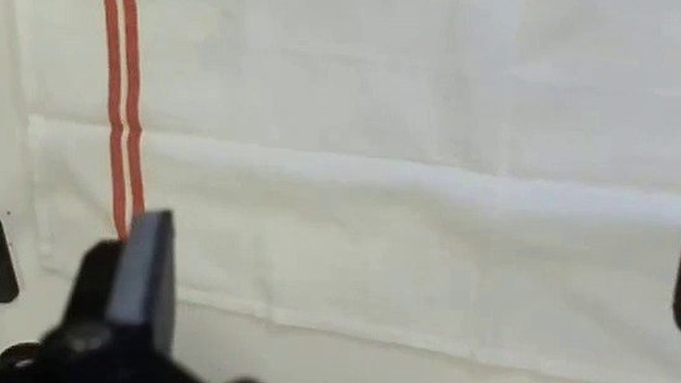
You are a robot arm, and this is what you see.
In this image, is the surface at (616, 226) over 40 inches away from the camera? Reply YES or NO.
Answer: NO
What's the distance between the surface at (286, 69) and the surface at (356, 377) in inches?
Answer: 9.1 inches
Is the camera closer to the surface at (0, 357) than to the surface at (286, 69)? Reply YES or NO.
Answer: NO
What's the camera depth reading for the surface at (563, 257) in inches?
Answer: 23.5 inches
Estimate how far the surface at (121, 24) lies from the surface at (0, 357) in the physical scene. (in inches)
Answer: 12.5 inches
Depth of the surface at (121, 24) from the viewer in inches?
Answer: 24.6 inches
In the actual world, the surface at (17, 256) is how far from the surface at (563, 257) in inches?
Answer: 16.5 inches
What's the distance to the surface at (17, 256) from the camera position in inches?
Answer: 28.7 inches
